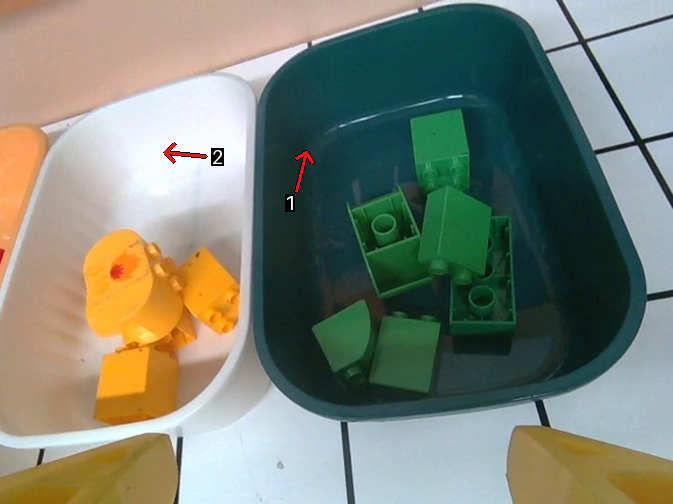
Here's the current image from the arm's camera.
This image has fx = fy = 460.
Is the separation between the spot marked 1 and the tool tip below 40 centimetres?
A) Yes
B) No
A)
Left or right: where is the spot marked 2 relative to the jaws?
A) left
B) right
A)
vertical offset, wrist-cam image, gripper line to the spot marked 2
0.4 centimetres up
